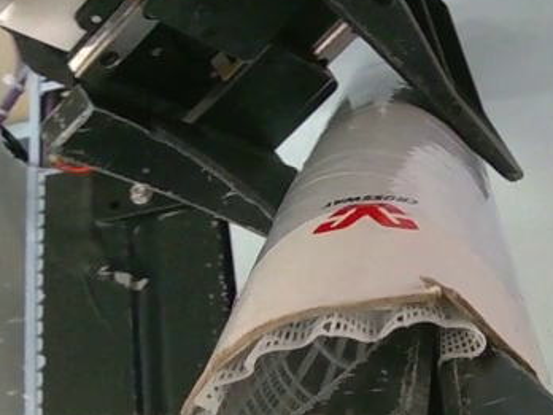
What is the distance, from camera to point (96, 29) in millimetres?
216

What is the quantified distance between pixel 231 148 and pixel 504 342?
161 millimetres

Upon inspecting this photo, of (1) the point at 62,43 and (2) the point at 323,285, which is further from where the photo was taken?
(1) the point at 62,43

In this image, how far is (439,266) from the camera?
11.9cm

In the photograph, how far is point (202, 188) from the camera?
0.23m

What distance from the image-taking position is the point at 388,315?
111mm

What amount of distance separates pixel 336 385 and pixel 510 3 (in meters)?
0.47

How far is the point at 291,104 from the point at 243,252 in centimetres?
21.4

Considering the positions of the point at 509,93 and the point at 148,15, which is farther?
the point at 509,93

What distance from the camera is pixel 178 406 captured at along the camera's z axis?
0.43 meters

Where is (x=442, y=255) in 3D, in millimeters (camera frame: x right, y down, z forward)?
(31, 9, 124)

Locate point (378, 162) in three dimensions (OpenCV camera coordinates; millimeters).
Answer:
(25, -11, 168)

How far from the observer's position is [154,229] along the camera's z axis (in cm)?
48.3

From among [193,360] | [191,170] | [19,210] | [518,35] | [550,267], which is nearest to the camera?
[191,170]

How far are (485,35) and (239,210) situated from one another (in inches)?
12.69

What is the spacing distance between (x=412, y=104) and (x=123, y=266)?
0.30 m

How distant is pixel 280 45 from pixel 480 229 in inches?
4.59

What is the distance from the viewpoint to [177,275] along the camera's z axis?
0.47 m

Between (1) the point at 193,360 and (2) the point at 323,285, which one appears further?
(1) the point at 193,360

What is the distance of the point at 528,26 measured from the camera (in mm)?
480

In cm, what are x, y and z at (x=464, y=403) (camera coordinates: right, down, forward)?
(2.3, 2.4, 8.0)

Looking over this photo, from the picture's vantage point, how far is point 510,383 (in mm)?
85

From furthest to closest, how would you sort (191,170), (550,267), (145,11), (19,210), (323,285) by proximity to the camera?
(19,210) → (550,267) → (191,170) → (145,11) → (323,285)
